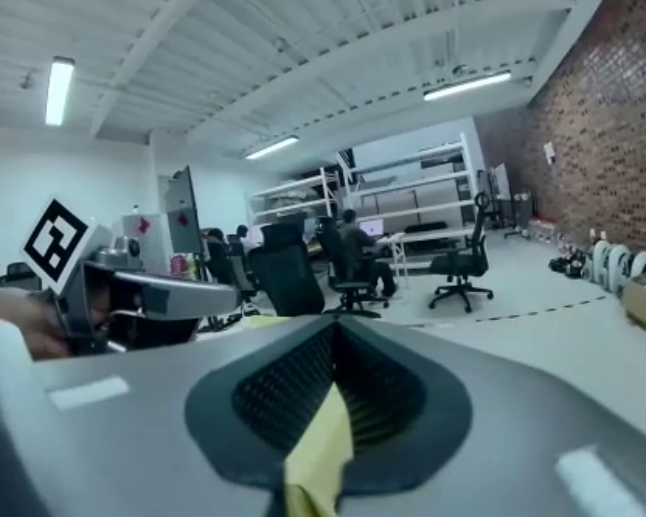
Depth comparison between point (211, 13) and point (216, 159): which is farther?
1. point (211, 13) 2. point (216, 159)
2. point (216, 159)
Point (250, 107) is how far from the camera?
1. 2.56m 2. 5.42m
1. 2.56m
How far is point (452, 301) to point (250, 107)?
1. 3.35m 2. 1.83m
1. 3.35m
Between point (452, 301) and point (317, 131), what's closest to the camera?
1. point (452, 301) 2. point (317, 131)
1. point (452, 301)
